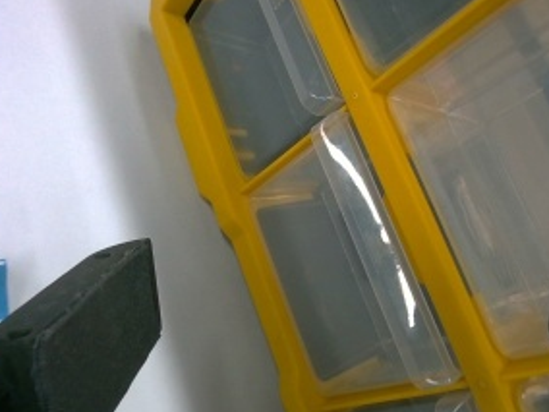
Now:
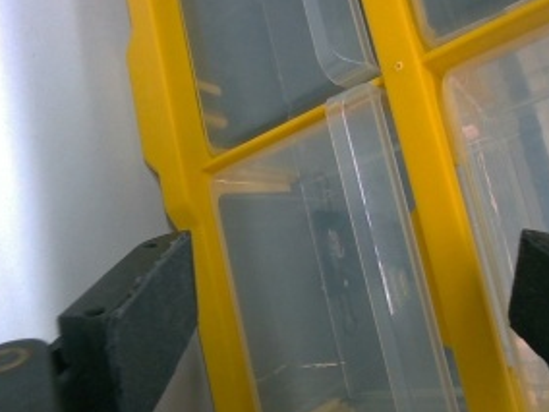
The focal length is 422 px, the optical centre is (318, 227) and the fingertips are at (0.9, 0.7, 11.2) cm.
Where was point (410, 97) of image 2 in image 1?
[366, 116]
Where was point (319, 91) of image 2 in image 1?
[310, 120]
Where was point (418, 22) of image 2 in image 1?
[363, 58]
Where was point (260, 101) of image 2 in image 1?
[278, 133]
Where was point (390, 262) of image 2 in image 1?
[376, 243]
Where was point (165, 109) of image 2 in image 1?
[208, 154]
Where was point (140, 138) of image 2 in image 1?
[194, 179]
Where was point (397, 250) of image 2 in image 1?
[378, 233]
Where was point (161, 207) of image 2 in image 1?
[216, 226]
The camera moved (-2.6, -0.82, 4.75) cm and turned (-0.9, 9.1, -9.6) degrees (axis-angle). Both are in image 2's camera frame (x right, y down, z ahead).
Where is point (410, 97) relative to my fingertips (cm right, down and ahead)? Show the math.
Match in image 1: (366, 116)
Lens distortion: small
With the camera's turn undone = (366, 116) rotated by (0.9, -9.1, 9.6) degrees = (317, 114)
Disparity in x = 317 − 410 = -93 px
Pixels from centre = 317 − 318 = -1 px
Depth = (focal length × move right − pixels from centre × move ahead) ÷ disparity = (422 × (-2.6) − (-1) × 4.75) ÷ (-93) = (-1097.2 − (-4.75)) ÷ (-93) = -1092.45 ÷ (-93) = 11.7 cm
Right of the camera = (x − centre x) × depth ÷ focal length = (410 − 318) × 11.7 ÷ 422 = 2.6 cm
Down from the camera = (y − centre y) × depth ÷ focal length = (97 − 227) × 11.7 ÷ 422 = -3.6 cm
Offset = (right, down, depth) − fingertips = (2.6, -3.6, 11.7) − (0.9, 0.7, 11.2) = (1.7, -4.3, 0.5) cm
Between the fingers? no
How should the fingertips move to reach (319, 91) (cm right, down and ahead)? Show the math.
Match in image 1: (310, 120)
Lens distortion: small
With the camera's turn undone = (310, 120) rotated by (0.9, -9.1, 9.6) degrees = (261, 106)
Disparity in x = 261 − 319 = -58 px
Pixels from centre = 261 − 318 = -57 px
Depth = (focal length × move right − pixels from centre × move ahead) ÷ disparity = (422 × (-2.6) − (-57) × 4.75) ÷ (-58) = (-1097.2 − (-270.75)) ÷ (-58) = -826.45 ÷ (-58) = 14.2 cm
Right of the camera = (x − centre x) × depth ÷ focal length = (319 − 318) × 14.2 ÷ 422 = 0.0 cm
Down from the camera = (y − centre y) × depth ÷ focal length = (91 − 227) × 14.2 ÷ 422 = -4.6 cm
Offset = (right, down, depth) − fingertips = (0.0, -4.6, 14.2) − (0.9, 0.7, 11.2) = (-0.9, -5.3, 3.0) cm
Between the fingers? no
